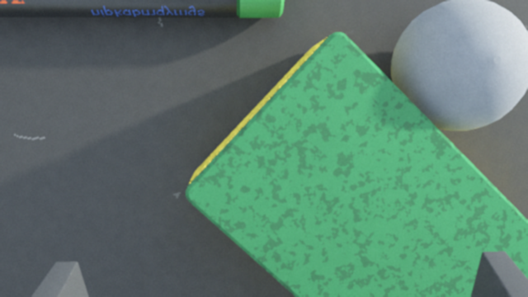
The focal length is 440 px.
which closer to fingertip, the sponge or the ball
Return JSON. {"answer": "sponge"}
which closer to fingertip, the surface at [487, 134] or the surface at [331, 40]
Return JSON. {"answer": "surface at [331, 40]"}
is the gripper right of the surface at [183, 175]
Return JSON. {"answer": true}
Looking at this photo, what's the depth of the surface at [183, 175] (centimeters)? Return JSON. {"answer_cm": 15.3}
